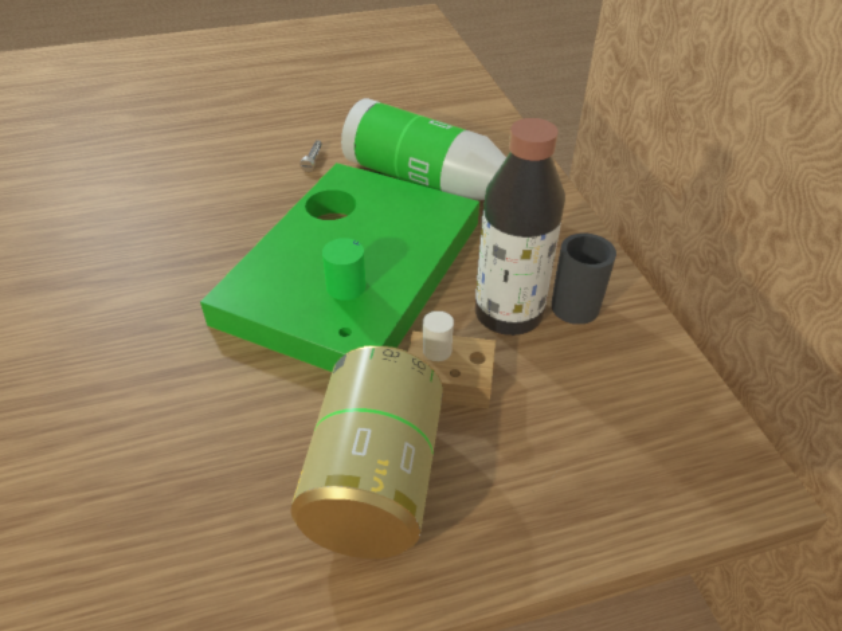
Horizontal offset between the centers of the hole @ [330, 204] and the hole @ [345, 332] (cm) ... 15.7
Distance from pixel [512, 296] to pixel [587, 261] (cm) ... 7.9
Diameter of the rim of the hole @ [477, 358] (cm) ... 1.2
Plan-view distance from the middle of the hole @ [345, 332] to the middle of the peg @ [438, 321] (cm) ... 6.9
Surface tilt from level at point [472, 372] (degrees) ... 0
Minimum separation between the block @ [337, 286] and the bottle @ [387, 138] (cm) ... 0.6
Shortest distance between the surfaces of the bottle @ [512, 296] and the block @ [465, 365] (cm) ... 2.8
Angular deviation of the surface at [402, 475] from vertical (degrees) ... 49
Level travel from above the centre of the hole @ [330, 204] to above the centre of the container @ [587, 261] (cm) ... 22.8
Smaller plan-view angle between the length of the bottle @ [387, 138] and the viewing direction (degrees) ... 59
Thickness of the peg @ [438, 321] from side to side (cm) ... 2.1
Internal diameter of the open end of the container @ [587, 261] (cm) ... 3.3
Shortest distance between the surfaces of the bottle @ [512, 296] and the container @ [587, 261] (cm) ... 0.6
